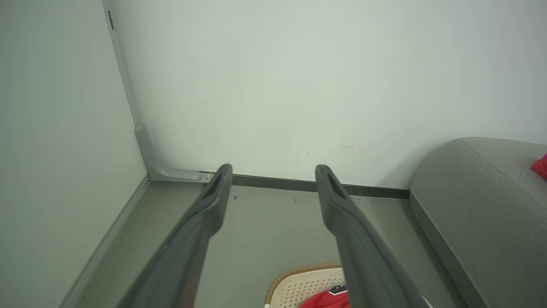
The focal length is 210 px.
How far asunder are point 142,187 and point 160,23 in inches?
18.27

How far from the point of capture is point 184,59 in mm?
515

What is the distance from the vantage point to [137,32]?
1.564 ft

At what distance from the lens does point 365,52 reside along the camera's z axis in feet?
1.660

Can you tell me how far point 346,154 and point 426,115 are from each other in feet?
0.828

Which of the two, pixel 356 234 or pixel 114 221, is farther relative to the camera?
pixel 114 221

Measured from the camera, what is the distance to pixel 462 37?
478mm

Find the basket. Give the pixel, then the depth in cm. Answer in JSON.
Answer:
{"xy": [299, 285], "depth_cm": 42.7}

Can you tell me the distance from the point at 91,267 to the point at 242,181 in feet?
1.523

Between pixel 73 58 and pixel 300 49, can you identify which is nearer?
pixel 73 58

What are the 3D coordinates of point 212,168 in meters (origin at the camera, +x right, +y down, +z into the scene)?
(-0.222, 0.026, 0.723)

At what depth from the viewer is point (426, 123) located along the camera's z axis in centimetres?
61.8

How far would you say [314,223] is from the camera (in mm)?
677

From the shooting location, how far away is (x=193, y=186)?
0.728 m

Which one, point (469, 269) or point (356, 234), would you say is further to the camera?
point (469, 269)

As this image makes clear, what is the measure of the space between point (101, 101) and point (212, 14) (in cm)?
32.0

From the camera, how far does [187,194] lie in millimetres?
703

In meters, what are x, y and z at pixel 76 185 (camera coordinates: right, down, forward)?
(-0.401, 0.049, 0.390)
